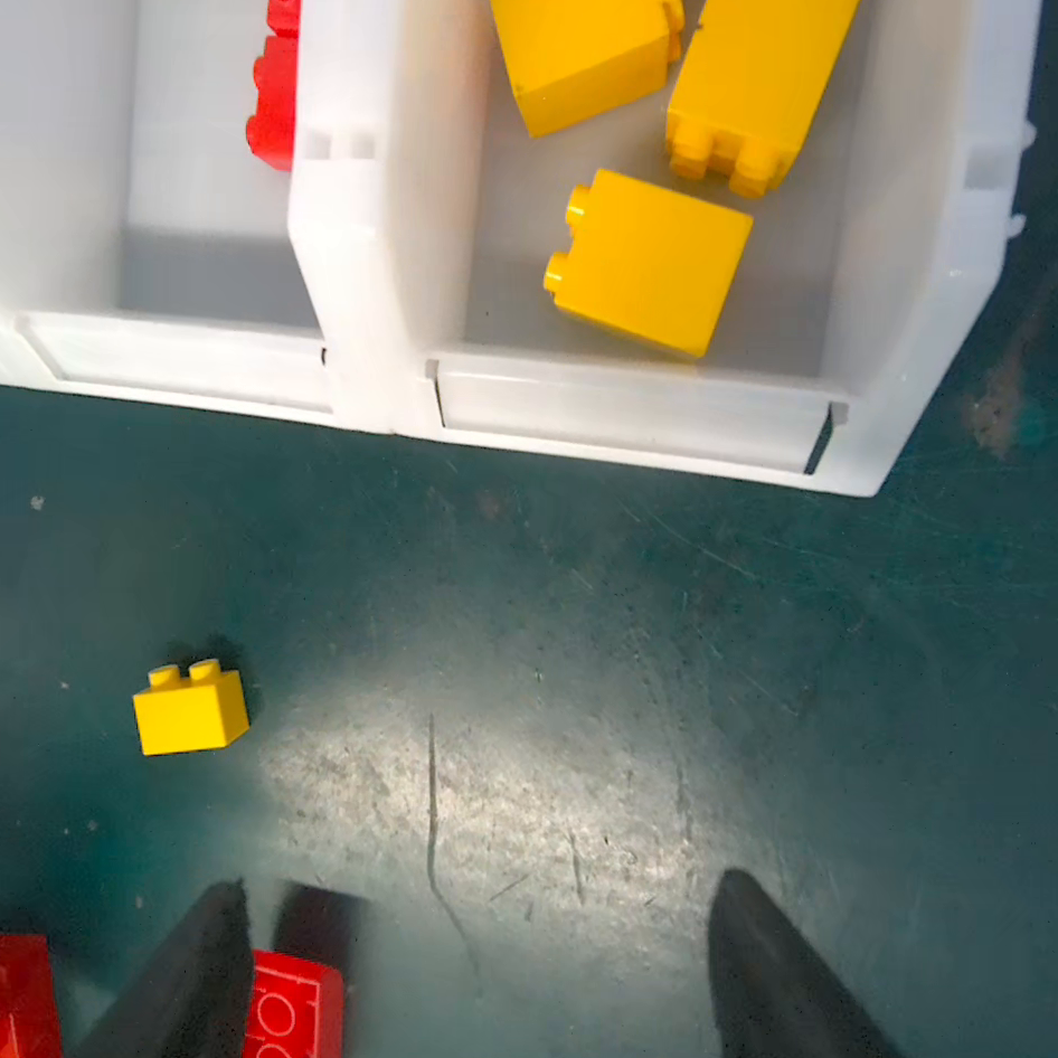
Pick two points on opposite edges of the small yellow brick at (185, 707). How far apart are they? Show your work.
Real size ≈ 3.6 cm
Edge pixels: (135, 716), (242, 699)
Apparent size = √((242 - 135)² + (716 - 699)²) = 108 px
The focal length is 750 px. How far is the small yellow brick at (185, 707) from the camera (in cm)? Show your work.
Distance from the camera = focal length × real size / apparent size = 750 × 3.6 / 108 = 25.0 cm
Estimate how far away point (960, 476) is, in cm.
19.8
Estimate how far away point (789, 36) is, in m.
0.169
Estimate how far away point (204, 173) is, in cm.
24.1
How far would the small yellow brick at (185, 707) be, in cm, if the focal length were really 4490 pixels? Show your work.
Distance from the camera = focal length × real size / apparent size = 4490 × 3.6 / 108 = 149.7 cm
